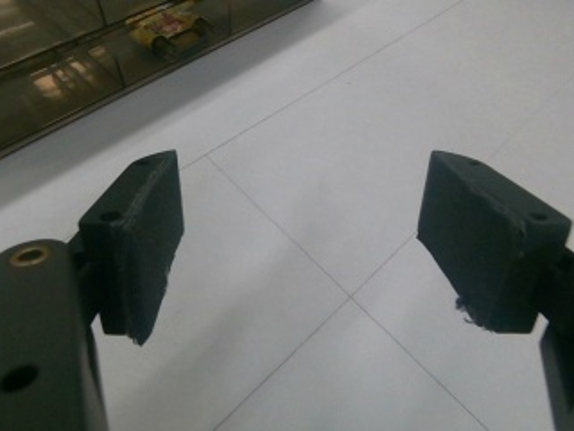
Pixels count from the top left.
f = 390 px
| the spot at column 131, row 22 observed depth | 17 cm |
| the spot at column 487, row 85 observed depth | 23 cm |
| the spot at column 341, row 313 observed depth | 15 cm |
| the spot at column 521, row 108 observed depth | 22 cm |
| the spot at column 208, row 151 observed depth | 18 cm |
